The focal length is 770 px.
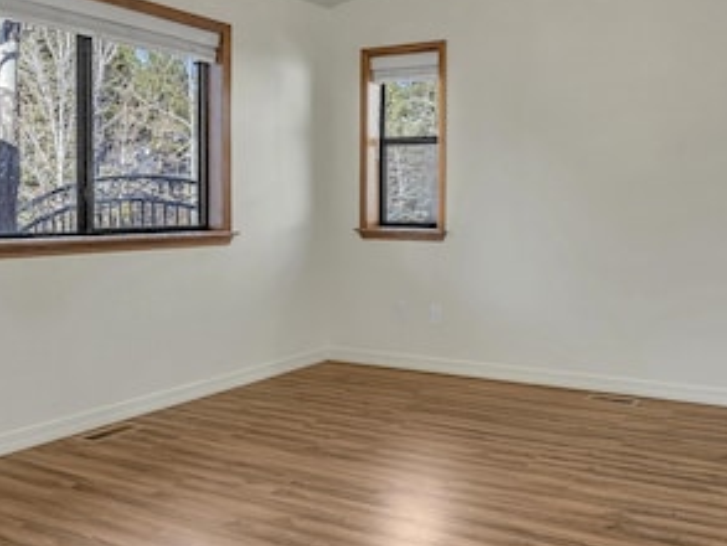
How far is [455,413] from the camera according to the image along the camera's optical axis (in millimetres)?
4195

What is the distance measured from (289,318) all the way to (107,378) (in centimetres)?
136

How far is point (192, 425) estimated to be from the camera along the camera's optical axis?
4.24m

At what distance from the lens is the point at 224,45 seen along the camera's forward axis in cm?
478

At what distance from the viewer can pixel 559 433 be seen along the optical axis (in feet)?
12.3

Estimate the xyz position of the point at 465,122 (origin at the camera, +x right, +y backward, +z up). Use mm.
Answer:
(668, -4916, 976)

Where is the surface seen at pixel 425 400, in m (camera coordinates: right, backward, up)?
(0.38, -4.48, -0.72)

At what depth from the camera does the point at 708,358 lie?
408cm

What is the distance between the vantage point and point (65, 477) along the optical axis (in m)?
3.54

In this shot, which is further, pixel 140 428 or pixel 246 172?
pixel 246 172

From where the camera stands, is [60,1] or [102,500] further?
[60,1]

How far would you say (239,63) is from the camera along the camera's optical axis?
4903 mm

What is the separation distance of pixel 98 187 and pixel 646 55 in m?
3.08

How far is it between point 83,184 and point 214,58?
3.59 feet

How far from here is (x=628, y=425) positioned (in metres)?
3.80

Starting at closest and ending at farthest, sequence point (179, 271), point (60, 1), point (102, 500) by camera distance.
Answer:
point (102, 500)
point (60, 1)
point (179, 271)

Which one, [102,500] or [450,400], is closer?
[102,500]

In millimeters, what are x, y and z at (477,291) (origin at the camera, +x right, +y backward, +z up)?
(750, -4954, -117)

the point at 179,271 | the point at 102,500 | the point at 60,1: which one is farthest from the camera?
the point at 179,271

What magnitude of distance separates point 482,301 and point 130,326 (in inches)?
80.2

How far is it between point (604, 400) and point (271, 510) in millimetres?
2106

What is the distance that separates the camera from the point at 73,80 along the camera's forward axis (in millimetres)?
4196

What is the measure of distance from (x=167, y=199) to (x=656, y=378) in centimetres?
301
